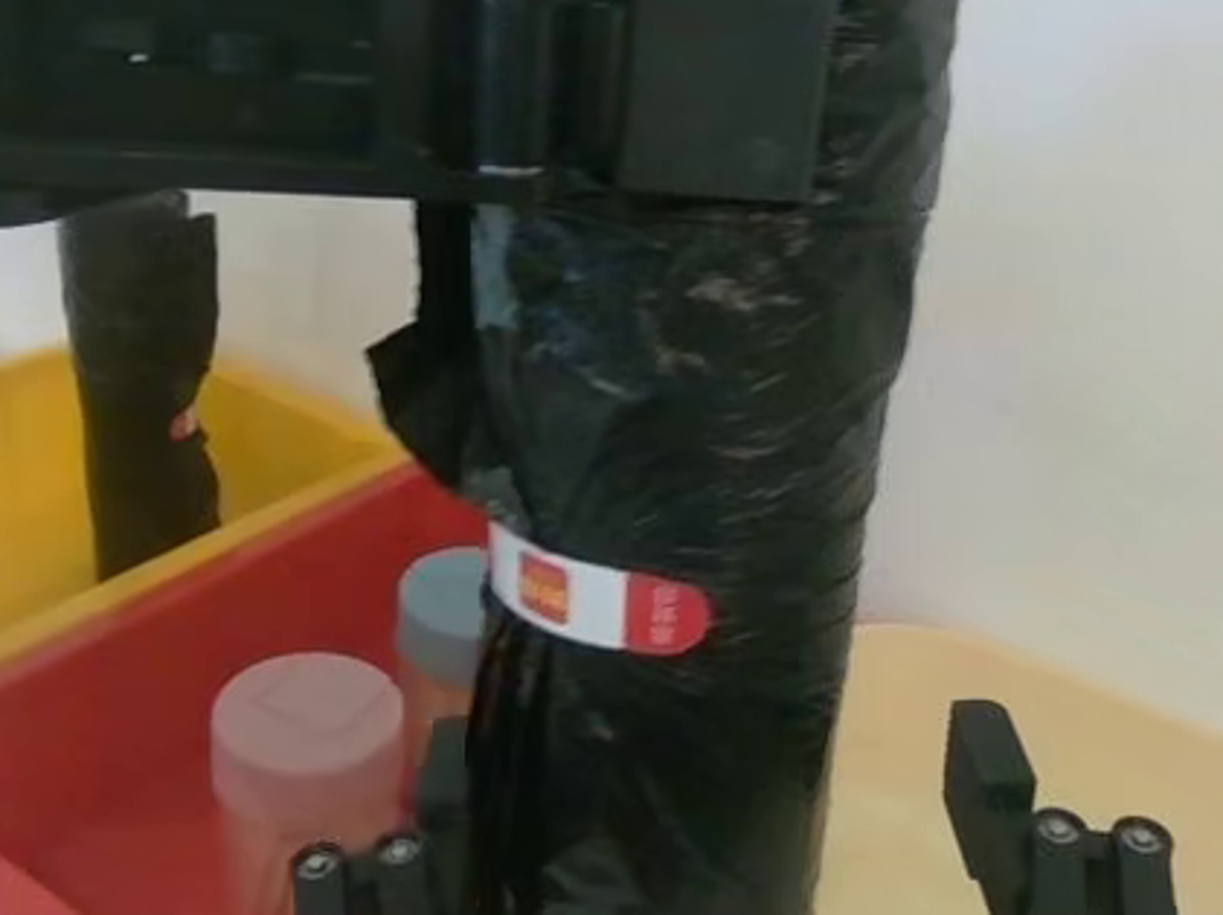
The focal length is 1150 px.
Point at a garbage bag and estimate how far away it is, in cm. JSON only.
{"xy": [137, 262], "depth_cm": 36.7}
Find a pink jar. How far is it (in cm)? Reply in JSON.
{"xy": [306, 721], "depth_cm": 28.0}
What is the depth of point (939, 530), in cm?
35.9
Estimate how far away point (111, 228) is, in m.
0.364
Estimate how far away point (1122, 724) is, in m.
0.334
